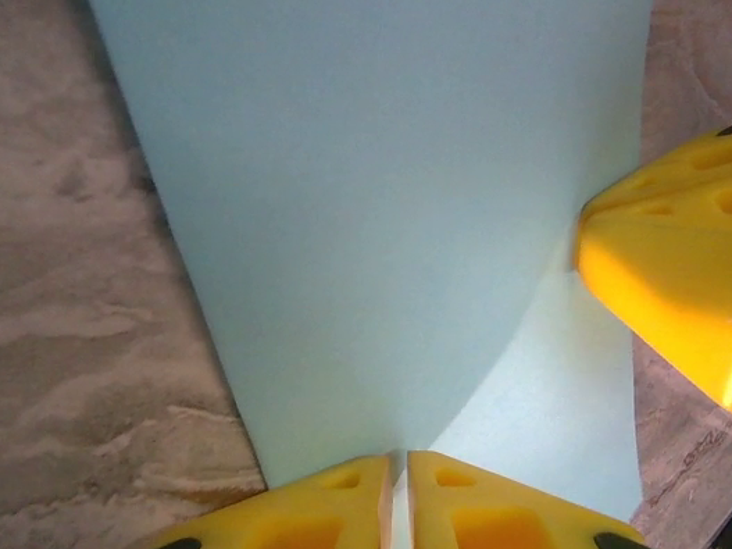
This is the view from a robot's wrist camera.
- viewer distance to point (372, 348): 3.2 in
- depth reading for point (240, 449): 2.9 in
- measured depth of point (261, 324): 2.7 in
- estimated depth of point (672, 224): 3.5 in
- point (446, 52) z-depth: 3.0 in
